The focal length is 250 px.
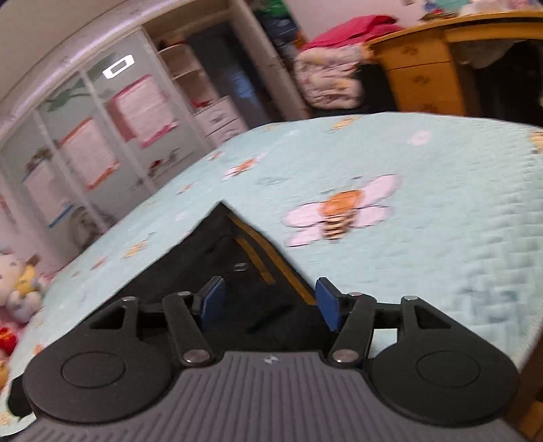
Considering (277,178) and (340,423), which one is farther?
(277,178)

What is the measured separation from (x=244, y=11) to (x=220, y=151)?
6.308ft

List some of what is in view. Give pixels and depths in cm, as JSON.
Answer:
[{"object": "wooden dresser", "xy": [424, 78], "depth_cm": 92.2}, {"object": "bedspread", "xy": [441, 238], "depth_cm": 22.4}]

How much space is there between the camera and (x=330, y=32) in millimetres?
1302

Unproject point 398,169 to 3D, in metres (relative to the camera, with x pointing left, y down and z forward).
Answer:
(-0.202, -0.085, 0.369)

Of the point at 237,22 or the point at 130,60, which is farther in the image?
the point at 237,22

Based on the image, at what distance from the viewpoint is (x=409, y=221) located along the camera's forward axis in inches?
10.66

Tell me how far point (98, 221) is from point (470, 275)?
2878 millimetres

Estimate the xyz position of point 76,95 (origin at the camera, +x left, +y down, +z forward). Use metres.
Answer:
(2.010, -1.285, 1.738)

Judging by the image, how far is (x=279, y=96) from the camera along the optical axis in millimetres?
3019

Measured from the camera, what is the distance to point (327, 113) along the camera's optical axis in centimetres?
152.1

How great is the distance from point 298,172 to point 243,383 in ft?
1.785

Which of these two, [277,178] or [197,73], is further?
[197,73]

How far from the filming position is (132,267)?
2.097 feet

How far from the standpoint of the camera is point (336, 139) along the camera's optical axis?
2.021ft

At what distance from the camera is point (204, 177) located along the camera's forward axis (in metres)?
1.066

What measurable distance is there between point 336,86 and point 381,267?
4.545 feet

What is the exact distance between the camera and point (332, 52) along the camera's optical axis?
1210mm
